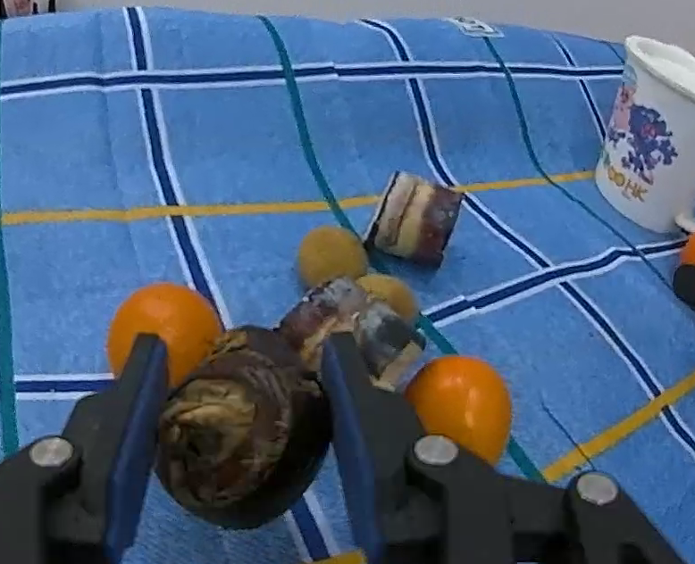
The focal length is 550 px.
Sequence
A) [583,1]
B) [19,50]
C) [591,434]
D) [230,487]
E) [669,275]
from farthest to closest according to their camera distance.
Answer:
[583,1], [669,275], [19,50], [591,434], [230,487]

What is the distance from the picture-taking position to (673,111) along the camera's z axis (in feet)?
0.84

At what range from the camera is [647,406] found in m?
0.20

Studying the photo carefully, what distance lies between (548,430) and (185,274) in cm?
15.0

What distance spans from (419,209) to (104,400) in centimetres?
15.9

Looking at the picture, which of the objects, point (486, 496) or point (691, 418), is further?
point (691, 418)

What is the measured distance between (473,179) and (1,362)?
25.4cm

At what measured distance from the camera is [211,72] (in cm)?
25.8

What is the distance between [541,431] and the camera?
0.18 m

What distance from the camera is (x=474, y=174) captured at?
12.08 inches

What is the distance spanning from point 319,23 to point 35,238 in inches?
8.10

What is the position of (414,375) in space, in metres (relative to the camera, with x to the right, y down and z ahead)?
(0.021, 0.029, 0.168)

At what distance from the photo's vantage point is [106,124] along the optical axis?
231 mm

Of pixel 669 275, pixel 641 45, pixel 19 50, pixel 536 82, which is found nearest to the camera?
pixel 19 50

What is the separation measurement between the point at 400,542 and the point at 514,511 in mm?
19

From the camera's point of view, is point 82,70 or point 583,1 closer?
point 82,70

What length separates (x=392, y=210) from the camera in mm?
224

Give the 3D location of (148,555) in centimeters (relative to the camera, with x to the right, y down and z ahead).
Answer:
(-4.9, 7.6, 12.8)

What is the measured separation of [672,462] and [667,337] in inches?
2.66

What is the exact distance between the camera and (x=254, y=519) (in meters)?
0.10

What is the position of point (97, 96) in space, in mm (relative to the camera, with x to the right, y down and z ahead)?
(-119, -89, 232)

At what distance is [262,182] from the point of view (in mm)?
252

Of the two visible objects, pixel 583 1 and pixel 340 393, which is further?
pixel 583 1
